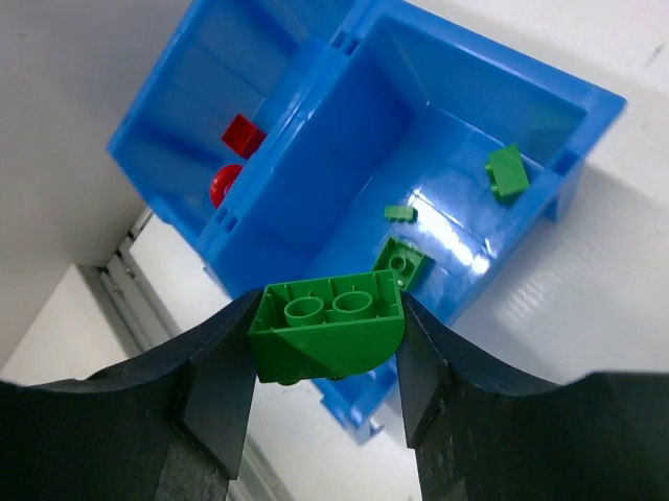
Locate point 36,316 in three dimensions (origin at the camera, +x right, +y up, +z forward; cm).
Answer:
(-39.9, -9.0, 52.6)

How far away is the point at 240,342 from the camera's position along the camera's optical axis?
12.2 cm

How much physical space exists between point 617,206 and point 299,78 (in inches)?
11.55

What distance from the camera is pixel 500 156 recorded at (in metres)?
0.274

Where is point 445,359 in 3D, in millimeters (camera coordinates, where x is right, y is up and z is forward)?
(21, -23, 85)

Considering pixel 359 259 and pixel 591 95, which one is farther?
pixel 359 259

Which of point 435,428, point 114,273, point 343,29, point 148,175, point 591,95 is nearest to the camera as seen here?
point 435,428

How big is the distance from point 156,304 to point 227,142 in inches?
8.03

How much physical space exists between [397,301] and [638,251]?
21.7cm

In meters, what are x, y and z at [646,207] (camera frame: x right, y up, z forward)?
(0.197, 0.026, 0.264)

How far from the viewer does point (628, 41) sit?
28.2cm

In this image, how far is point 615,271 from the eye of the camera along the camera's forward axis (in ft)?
0.873

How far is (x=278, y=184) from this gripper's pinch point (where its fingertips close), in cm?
14.0

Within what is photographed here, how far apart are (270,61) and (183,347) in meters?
0.358

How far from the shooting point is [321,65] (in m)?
0.255

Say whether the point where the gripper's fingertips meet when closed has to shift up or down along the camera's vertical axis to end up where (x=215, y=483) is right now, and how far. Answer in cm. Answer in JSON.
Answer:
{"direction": "down", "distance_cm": 3.9}

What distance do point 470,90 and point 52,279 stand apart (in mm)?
525

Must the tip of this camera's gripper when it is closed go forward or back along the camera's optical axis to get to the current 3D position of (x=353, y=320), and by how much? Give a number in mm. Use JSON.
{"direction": "back", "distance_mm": 26}

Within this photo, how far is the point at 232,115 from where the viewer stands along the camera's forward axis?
396 mm

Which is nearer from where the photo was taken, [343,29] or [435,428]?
[435,428]

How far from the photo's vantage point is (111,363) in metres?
0.453

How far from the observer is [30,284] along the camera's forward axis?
1.608 ft

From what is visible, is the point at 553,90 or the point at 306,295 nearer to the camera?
the point at 306,295

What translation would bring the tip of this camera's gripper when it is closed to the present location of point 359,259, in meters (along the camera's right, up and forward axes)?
(0.019, 0.009, 0.195)

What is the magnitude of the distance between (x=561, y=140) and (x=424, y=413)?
7.71 inches

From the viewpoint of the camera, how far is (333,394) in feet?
0.912

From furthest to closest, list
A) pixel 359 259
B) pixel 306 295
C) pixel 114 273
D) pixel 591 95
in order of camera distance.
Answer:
1. pixel 114 273
2. pixel 359 259
3. pixel 591 95
4. pixel 306 295
